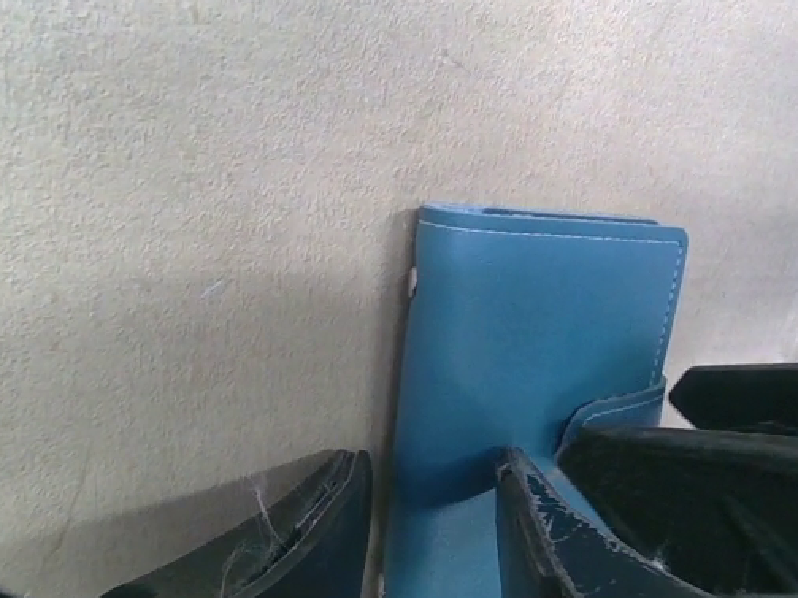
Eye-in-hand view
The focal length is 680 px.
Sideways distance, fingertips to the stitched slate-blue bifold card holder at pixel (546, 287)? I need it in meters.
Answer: right: 0.025 m
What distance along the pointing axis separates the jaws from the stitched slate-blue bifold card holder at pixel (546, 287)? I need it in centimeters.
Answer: around 2.7 cm
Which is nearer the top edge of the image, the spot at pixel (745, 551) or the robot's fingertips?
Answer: the robot's fingertips
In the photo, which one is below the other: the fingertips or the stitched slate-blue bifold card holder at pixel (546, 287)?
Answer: the fingertips
